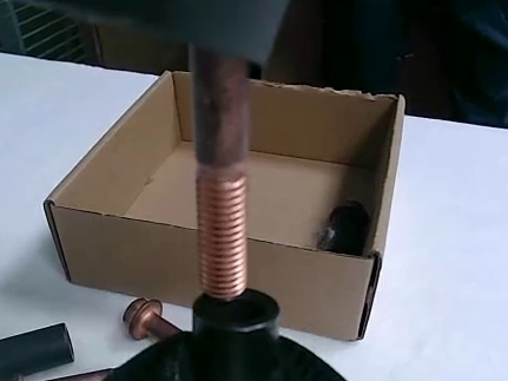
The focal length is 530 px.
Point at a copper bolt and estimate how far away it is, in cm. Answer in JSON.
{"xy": [143, 319], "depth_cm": 24.5}
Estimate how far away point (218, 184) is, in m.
0.106
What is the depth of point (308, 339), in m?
0.250
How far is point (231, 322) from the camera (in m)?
0.116
